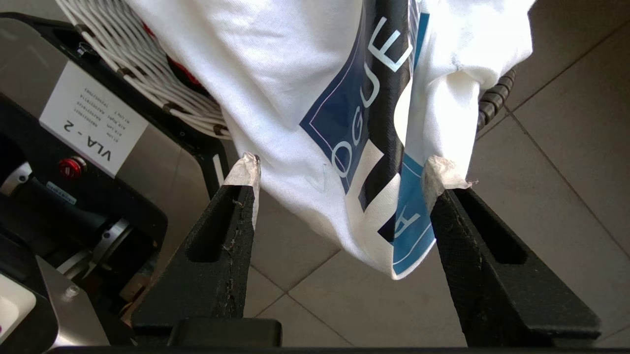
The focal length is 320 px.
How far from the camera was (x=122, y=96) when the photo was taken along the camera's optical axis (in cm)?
34.8

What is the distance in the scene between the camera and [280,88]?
0.141 metres

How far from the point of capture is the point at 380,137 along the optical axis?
118 millimetres

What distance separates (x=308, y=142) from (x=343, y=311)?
0.701 metres

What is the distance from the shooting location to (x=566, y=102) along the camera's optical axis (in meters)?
0.549

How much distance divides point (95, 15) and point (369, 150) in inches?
10.62

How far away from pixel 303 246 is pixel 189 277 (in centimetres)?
64.3

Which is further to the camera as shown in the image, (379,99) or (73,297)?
(73,297)

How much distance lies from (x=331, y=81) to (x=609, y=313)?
36.21 inches

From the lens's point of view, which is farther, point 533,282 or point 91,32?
point 91,32

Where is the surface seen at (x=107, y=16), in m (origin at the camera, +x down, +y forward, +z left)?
(-0.134, 0.268, 0.176)

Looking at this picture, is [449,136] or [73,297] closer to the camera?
[449,136]

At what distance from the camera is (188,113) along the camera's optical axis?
0.265m

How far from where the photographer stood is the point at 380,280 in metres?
0.719

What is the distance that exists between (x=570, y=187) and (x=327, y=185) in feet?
2.158

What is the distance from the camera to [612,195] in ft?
1.977

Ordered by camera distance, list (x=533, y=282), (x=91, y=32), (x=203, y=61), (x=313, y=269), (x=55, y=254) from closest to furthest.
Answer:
1. (x=533, y=282)
2. (x=203, y=61)
3. (x=91, y=32)
4. (x=55, y=254)
5. (x=313, y=269)

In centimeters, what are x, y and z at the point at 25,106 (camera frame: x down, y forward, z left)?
(-7.9, 36.4, 33.1)

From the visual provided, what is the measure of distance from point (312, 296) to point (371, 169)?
27.26 inches

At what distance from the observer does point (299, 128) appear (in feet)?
0.492

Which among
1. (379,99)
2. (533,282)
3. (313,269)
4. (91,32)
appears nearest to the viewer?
(533,282)

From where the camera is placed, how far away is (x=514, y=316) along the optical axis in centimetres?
6.2

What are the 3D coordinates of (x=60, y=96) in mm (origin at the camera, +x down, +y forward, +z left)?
(-89, 354, 284)
